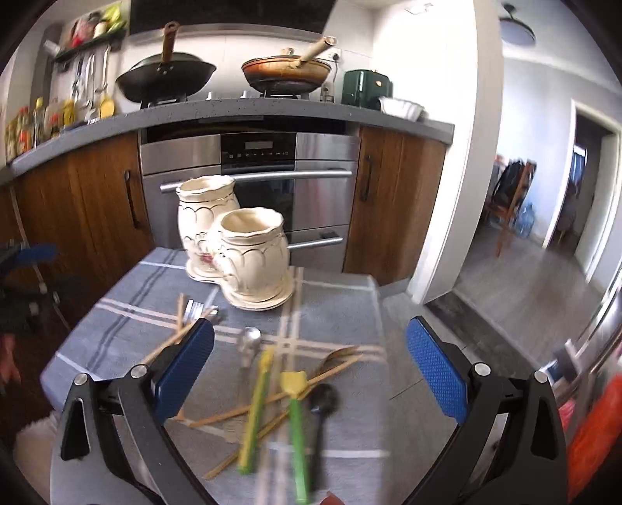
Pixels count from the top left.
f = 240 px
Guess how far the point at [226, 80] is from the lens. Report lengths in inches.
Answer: 31.7 inches
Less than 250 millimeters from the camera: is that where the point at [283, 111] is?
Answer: No
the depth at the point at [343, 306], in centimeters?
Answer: 32.4 centimeters
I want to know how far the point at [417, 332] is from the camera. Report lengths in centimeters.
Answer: 9.8 centimeters
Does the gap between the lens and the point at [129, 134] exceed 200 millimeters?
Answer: Yes
